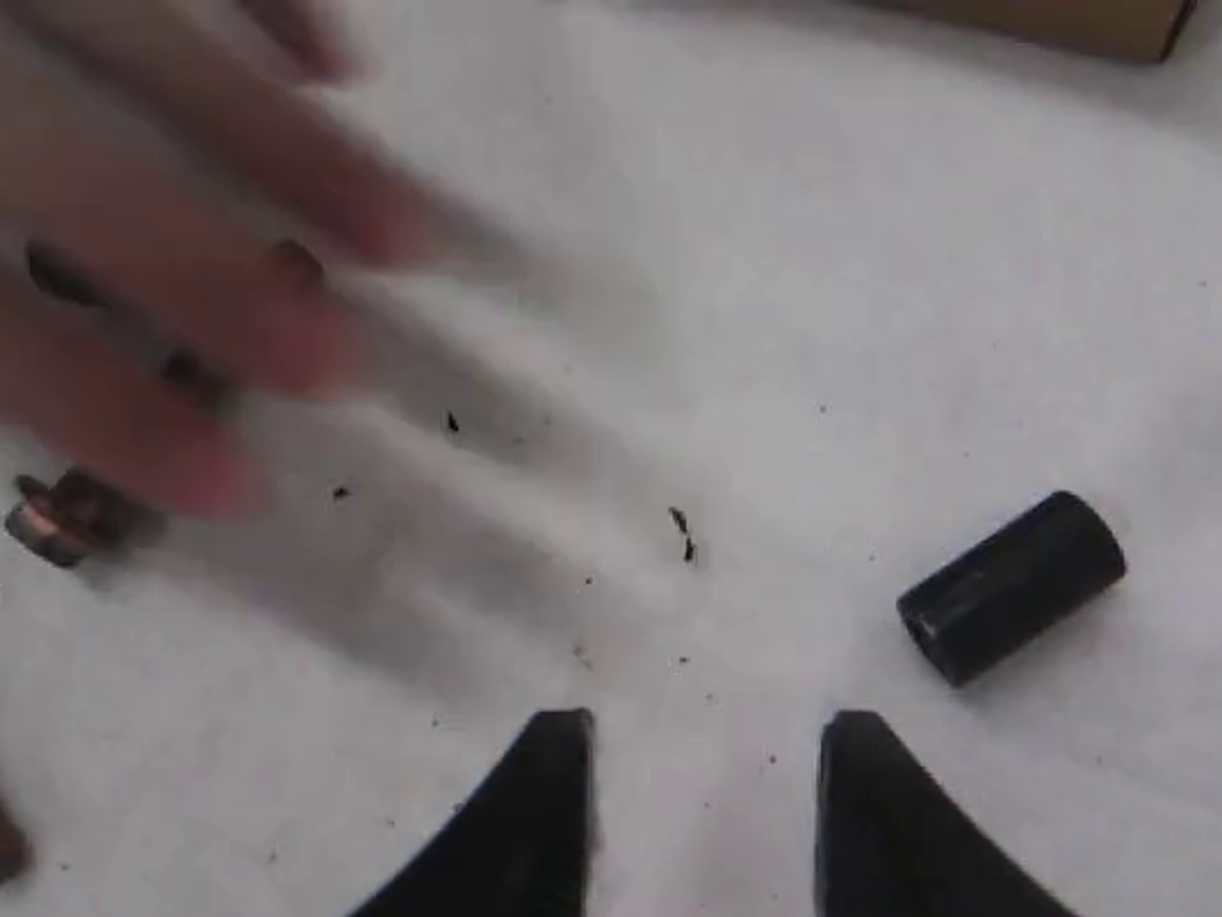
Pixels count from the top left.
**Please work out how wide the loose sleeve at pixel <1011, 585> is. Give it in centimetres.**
Approximately 1.7 cm.

